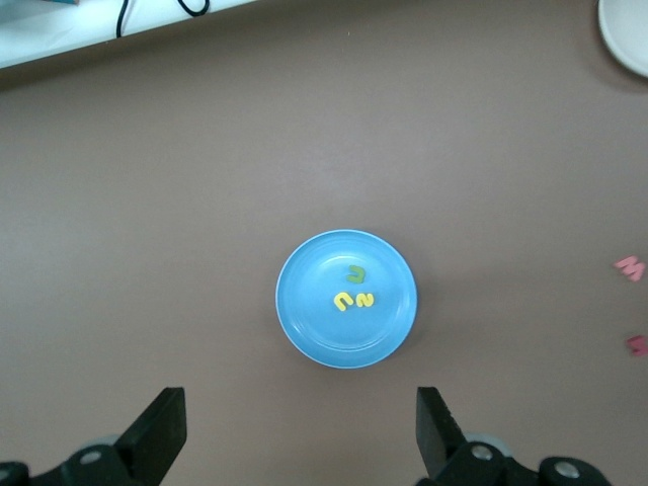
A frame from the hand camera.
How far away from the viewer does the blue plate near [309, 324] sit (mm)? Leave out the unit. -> 575
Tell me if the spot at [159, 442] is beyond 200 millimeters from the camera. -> No.
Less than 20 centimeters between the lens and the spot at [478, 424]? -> No.
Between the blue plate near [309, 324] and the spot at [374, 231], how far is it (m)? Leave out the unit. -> 0.165
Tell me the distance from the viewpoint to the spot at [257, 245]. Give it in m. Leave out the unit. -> 0.581
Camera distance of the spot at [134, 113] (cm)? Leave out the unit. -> 58.5
